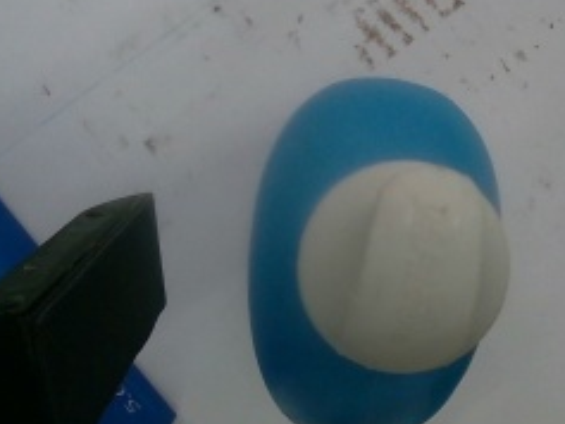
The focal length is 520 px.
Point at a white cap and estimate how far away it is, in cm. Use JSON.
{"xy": [404, 267], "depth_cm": 6.9}
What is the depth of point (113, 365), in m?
0.082
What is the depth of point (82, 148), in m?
0.258
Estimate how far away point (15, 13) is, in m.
0.255
